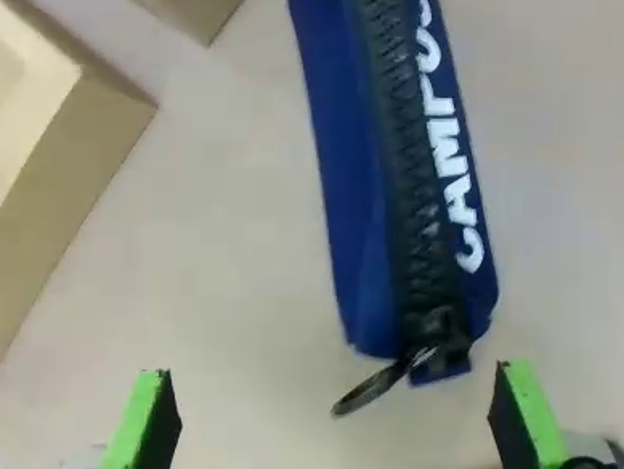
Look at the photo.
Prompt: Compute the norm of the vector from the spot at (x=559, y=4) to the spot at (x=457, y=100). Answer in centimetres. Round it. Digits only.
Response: 9

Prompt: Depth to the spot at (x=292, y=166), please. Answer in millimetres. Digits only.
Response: 331

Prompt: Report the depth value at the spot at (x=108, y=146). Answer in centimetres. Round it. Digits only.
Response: 33

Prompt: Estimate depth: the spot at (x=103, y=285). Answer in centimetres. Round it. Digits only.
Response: 35

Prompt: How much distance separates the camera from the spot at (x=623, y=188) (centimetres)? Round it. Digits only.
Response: 29

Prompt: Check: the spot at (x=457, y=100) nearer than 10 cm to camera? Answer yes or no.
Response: No.

